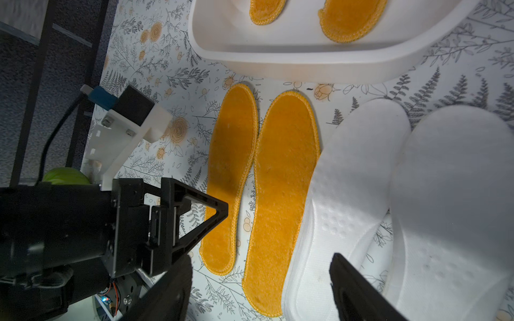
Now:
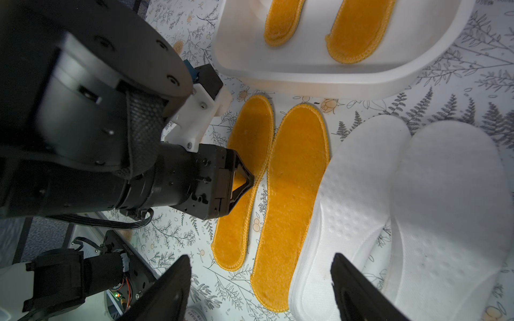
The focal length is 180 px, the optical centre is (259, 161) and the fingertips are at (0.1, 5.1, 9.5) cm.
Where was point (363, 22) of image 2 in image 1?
out of view
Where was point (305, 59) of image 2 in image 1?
[295, 38]
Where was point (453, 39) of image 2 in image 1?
[467, 12]
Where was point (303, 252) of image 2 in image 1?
[296, 252]
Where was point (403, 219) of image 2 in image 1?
[404, 218]
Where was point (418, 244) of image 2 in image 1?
[422, 244]
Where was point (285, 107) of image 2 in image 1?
[273, 94]
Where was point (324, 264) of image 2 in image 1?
[318, 265]
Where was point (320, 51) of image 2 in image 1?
[313, 29]
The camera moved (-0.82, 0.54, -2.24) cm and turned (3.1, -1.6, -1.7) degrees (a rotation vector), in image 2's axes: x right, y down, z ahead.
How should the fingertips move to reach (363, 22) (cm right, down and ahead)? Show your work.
Match in image 1: out of view, so can't triangulate
Depth by eye ~ 20.8 cm
Right of the camera ~ 12.1 cm
Down from the camera ~ -15.1 cm
From the fingertips = (right, down, depth) - fingertips = (12.1, -15.1, 20.8) - (0.1, 5.1, 9.5) = (12.0, -20.2, 11.3) cm
Between the fingers? no
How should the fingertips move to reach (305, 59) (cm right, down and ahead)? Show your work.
Match in image 1: (295, 38)
Lens distortion: small
Corrected for the turn = (295, 38) rotated by (-3.1, 1.6, 1.7) degrees = (302, 52)
Disparity in y = 52 - 59 = -7 px, too small to triangulate
Depth by eye ~ 25.0 cm
Right of the camera ~ 6.4 cm
Down from the camera ~ -13.3 cm
From the fingertips = (right, down, depth) - fingertips = (6.4, -13.3, 25.0) - (0.1, 5.1, 9.5) = (6.3, -18.4, 15.5) cm
Between the fingers? no
